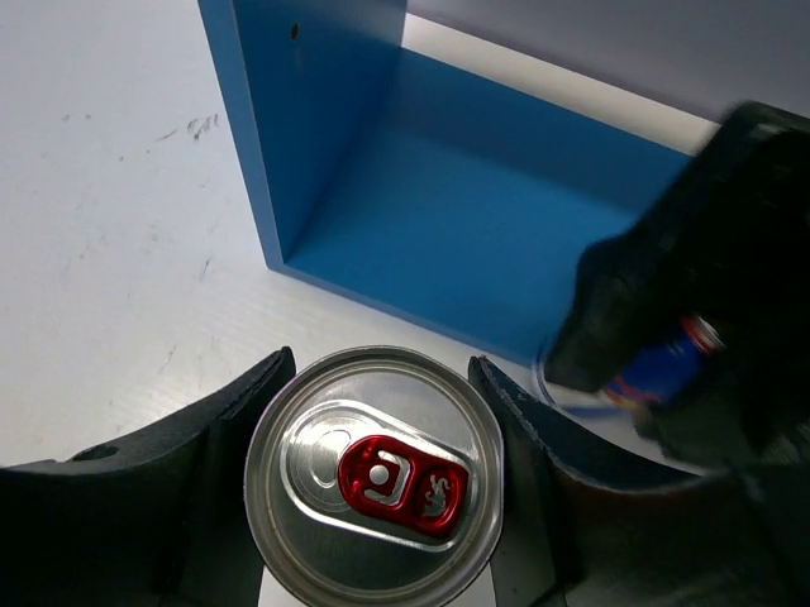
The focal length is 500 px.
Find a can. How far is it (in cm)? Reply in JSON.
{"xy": [375, 464], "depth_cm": 8.9}
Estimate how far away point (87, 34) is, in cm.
34.3
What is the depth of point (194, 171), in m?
0.31
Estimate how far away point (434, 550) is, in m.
0.09
